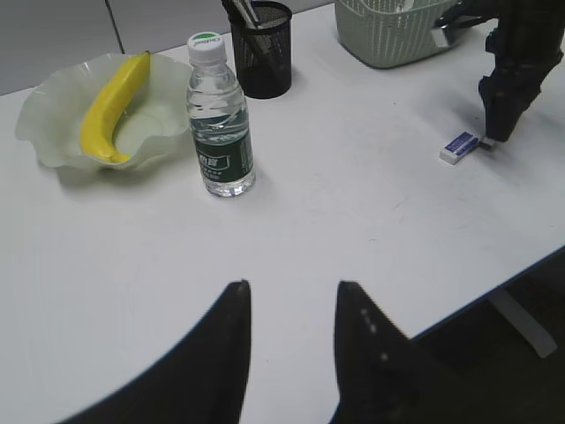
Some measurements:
When you look at this photo, can you tell me which of the two, the blue-and-white eraser at 455,150 or the bottle at 216,105, is positioned farther away from the camera that took it? The blue-and-white eraser.
What depth does the camera see the banana at 110,102 at? 54.0 centimeters.
I'd like to know the width of the bottle at 216,105. 5.4 centimeters.
Could you tell me how far apart the banana at 110,102 and the bottle at 216,105 really are? 21.0 centimeters.
